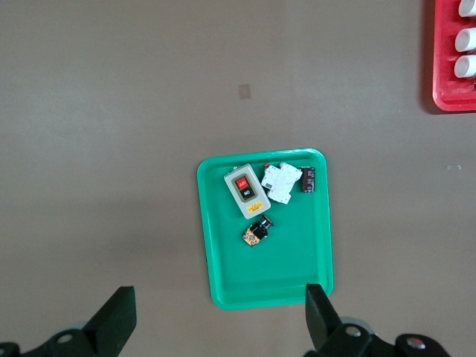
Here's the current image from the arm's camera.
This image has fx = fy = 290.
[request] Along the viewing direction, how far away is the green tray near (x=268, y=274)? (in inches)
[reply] around 25.1 in
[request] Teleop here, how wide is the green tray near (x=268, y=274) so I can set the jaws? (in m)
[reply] around 0.266 m
